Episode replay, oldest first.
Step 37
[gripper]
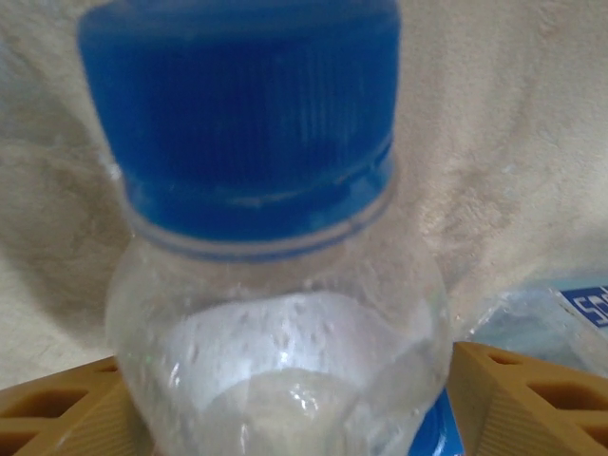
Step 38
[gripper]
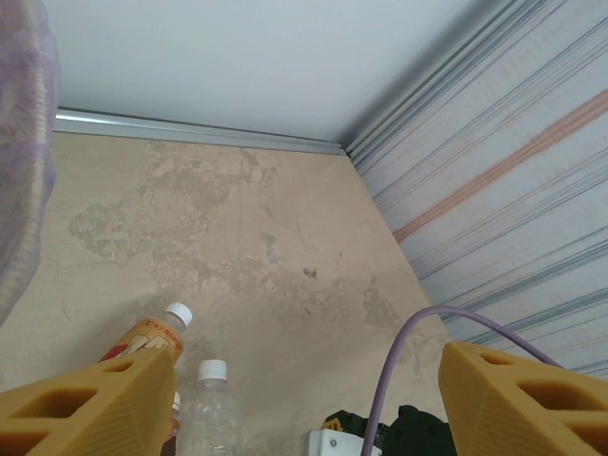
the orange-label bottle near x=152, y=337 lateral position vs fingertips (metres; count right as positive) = -0.147
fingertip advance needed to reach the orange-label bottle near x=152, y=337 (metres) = 0.206
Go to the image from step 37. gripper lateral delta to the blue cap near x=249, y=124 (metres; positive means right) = -0.009
